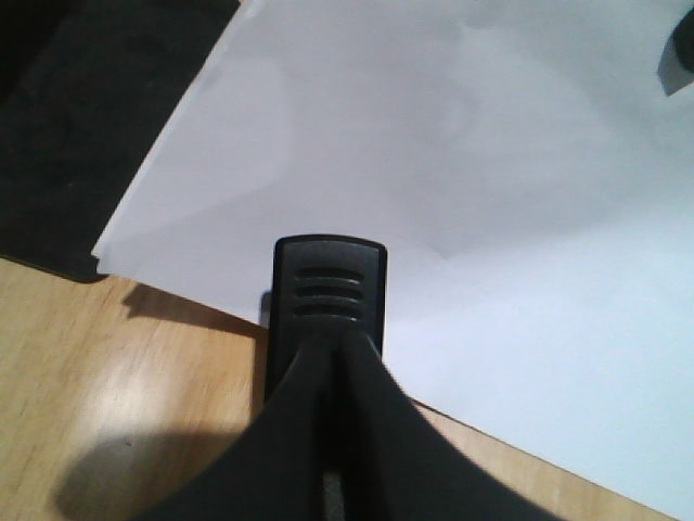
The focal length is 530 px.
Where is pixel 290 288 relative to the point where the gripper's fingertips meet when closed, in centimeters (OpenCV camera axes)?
(-1.2, -1.7, 2.2)

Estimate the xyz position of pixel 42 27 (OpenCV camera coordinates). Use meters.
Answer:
(-0.153, -0.111, 0.286)

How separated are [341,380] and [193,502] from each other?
4.7 cm

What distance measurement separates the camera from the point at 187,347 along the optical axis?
0.734 feet

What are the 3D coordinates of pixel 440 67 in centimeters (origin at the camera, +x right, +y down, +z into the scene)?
(5.9, -9.4, 29.8)

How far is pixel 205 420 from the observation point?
0.21 m

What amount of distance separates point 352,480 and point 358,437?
15 mm

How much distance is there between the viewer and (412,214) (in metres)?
0.26

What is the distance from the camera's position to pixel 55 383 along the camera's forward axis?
0.22 m

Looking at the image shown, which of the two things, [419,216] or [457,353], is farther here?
[419,216]

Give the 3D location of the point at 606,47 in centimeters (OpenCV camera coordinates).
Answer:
(15.3, -10.7, 30.5)

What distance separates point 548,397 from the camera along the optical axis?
22.0 cm

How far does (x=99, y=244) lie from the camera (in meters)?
0.24

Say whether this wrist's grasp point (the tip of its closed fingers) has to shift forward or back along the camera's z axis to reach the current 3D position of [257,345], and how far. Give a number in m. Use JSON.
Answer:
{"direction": "forward", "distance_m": 0.104}

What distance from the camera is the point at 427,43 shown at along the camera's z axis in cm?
30.7

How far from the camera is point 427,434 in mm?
79

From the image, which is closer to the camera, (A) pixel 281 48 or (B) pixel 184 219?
(B) pixel 184 219

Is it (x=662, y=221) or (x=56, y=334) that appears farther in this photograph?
(x=662, y=221)

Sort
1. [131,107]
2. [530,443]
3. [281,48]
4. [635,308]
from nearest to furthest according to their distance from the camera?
[530,443]
[635,308]
[131,107]
[281,48]

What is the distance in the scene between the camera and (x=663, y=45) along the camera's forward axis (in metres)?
0.30

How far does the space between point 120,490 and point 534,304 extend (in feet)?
0.60

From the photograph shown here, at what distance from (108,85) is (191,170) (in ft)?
0.20

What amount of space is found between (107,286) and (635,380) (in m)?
0.23

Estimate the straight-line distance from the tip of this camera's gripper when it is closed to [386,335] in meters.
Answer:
0.11

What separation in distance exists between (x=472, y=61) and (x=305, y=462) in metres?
0.28

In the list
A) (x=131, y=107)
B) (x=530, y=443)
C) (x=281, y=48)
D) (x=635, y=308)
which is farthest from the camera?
(x=281, y=48)

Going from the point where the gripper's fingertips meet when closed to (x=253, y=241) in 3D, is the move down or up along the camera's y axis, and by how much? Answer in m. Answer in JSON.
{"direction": "up", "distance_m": 0.029}
